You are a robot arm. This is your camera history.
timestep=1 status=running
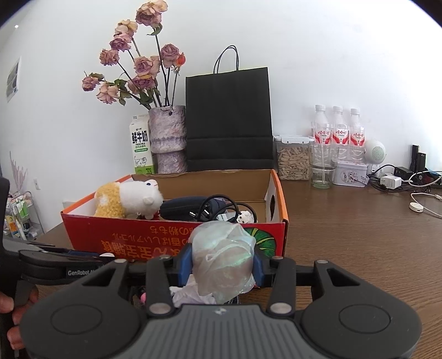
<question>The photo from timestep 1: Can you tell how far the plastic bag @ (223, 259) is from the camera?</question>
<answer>11.2 cm</answer>
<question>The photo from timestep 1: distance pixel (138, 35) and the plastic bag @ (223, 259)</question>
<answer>91.5 cm</answer>
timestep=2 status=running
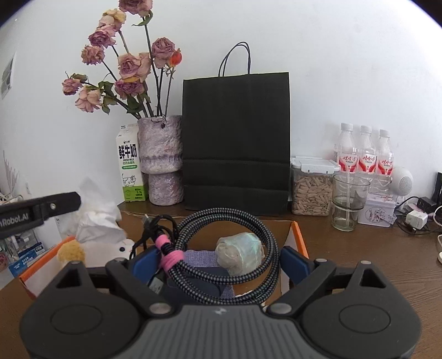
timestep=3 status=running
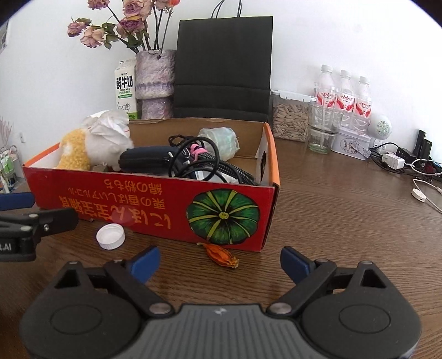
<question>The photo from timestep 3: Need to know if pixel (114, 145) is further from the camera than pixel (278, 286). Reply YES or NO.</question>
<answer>YES</answer>
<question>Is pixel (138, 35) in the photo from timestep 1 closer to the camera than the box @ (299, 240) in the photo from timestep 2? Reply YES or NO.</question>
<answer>NO</answer>
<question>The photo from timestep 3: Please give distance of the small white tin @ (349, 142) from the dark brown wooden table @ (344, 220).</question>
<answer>31.0 cm</answer>
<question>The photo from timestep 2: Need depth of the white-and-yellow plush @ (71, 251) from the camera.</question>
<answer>19.5 cm</answer>
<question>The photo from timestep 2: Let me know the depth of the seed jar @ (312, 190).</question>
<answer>43.6 cm</answer>
